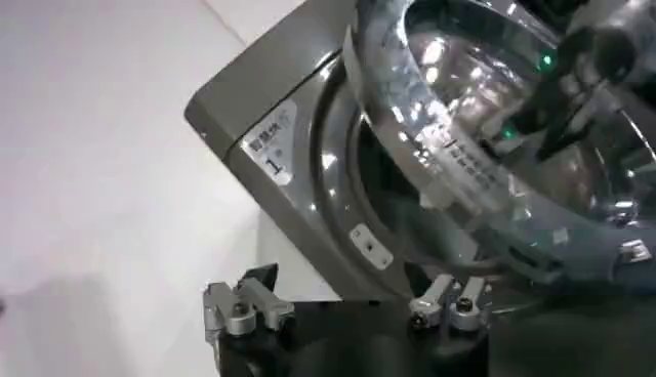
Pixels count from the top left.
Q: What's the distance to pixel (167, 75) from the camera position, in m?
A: 1.49
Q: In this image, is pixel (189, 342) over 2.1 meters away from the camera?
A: no
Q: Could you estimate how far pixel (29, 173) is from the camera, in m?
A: 1.37
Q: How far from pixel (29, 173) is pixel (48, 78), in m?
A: 0.44
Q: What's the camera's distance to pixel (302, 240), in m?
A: 0.61
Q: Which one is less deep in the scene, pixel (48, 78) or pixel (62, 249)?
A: pixel (62, 249)
